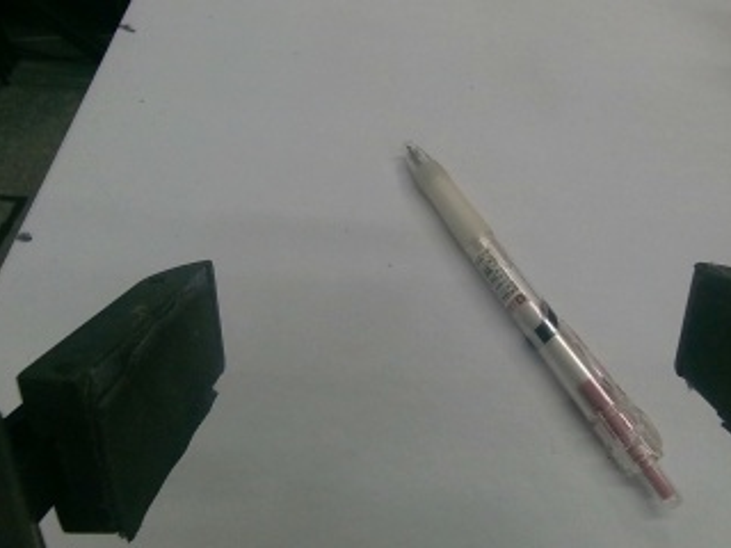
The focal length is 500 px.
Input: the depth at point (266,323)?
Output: Roughly 15.6 cm
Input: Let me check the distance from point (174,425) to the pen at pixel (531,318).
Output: Roughly 11.6 cm
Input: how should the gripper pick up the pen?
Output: turn the jaws to match its slant and gently pinch it across the middle of the barrel.
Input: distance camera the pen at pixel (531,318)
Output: Roughly 15.8 cm
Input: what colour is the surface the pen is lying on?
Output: white or light grey
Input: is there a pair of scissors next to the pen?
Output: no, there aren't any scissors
